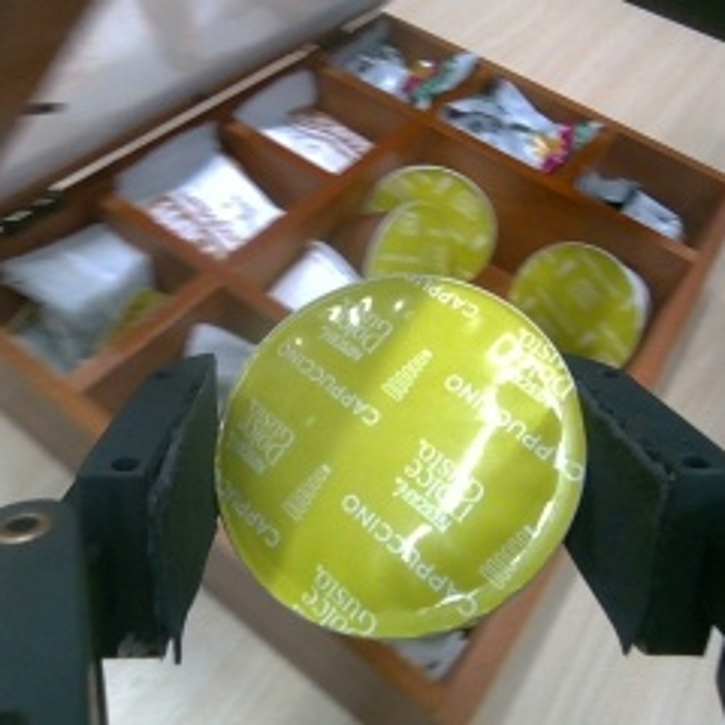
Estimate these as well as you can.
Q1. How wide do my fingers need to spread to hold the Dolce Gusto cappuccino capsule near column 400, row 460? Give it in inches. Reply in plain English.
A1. Just about 1.8 inches.

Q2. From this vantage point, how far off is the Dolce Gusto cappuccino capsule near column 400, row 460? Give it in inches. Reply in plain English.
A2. It's roughly 3.1 inches from the lens.

